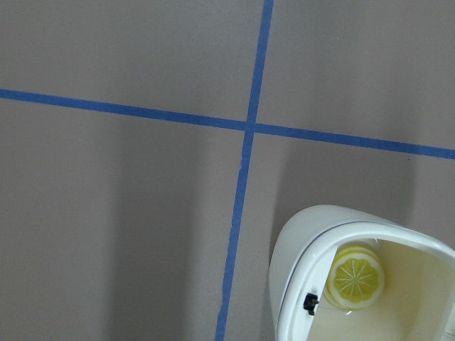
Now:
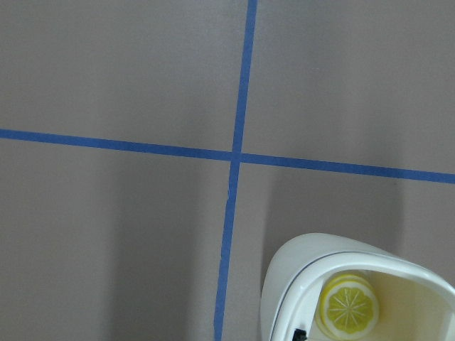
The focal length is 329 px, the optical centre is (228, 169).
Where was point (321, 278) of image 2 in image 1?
[334, 246]
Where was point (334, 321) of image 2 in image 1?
[340, 290]
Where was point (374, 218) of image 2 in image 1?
[385, 192]
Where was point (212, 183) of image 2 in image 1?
[225, 152]
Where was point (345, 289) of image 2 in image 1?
[353, 260]
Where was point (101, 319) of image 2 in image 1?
[113, 280]
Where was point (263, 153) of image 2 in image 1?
[278, 124]
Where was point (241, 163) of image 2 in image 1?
[255, 133]
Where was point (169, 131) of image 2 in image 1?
[184, 98]
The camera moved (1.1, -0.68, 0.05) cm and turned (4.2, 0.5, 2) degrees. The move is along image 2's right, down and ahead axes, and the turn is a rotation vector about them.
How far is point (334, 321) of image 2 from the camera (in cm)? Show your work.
Match in image 1: (340, 290)
Lens distortion: small
Without the rotation = (340, 290) rotated by (-4.2, -0.5, -2) degrees = (345, 314)
Disparity in x = 345 - 334 = 11 px
Pixels from centre = 345 - 228 = 117 px
Depth = (focal length * move right - pixels from centre * move ahead) / disparity = (329 * 1.1 - 117 * 0.05) / 11 = (361.9 - 5.85) / 11 = 356.05 / 11 = 32.4 cm
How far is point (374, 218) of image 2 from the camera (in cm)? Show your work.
Match in image 1: (385, 192)
Lens distortion: small
Without the rotation = (385, 192) rotated by (-4.2, -0.5, -2) degrees = (384, 211)
Disparity in x = 384 - 374 = 10 px
Pixels from centre = 384 - 228 = 156 px
Depth = (focal length * move right - pixels from centre * move ahead) / disparity = (329 * 1.1 - 156 * 0.05) / 10 = (361.9 - 7.8) / 10 = 354.1 / 10 = 35.4 cm
